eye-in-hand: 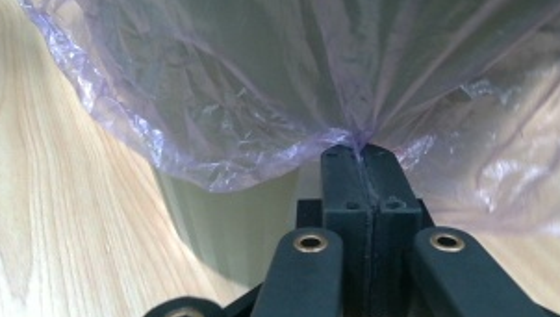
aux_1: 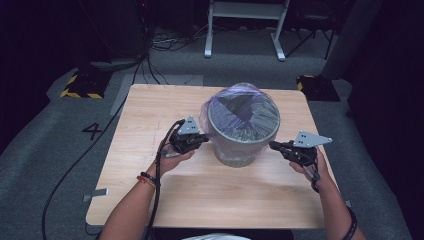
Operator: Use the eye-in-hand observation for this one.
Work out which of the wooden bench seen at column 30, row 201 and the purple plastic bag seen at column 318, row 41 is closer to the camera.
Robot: the purple plastic bag
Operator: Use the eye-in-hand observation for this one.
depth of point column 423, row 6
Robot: 8.4 centimetres
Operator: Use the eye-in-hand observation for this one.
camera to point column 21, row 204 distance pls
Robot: 22.9 centimetres
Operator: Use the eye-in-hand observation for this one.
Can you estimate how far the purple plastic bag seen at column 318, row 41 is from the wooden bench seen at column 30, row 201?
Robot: 20.5 centimetres
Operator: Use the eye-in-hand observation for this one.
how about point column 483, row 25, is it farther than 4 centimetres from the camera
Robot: yes
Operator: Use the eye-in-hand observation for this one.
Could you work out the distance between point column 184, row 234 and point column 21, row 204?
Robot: 8.9 centimetres
